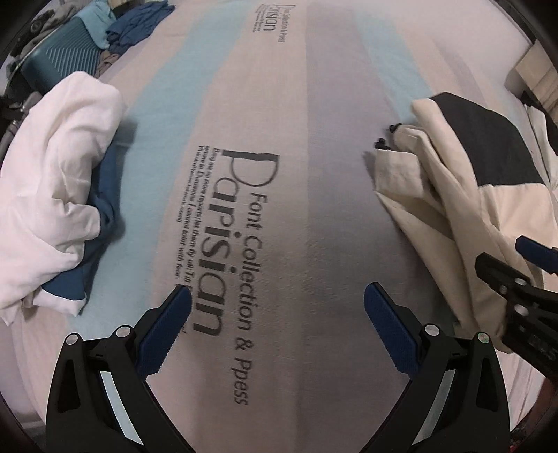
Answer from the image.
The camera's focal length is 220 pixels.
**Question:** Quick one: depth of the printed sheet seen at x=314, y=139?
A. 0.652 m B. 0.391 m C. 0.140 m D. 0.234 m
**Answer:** D

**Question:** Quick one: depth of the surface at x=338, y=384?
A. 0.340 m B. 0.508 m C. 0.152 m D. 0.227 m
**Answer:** C

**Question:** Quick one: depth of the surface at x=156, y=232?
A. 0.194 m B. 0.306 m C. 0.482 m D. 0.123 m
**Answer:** A

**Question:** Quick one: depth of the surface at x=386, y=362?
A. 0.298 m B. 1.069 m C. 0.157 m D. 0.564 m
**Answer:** C

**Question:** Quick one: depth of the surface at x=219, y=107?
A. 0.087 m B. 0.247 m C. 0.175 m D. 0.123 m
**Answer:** B

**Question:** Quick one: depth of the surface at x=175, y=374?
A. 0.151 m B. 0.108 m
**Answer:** A

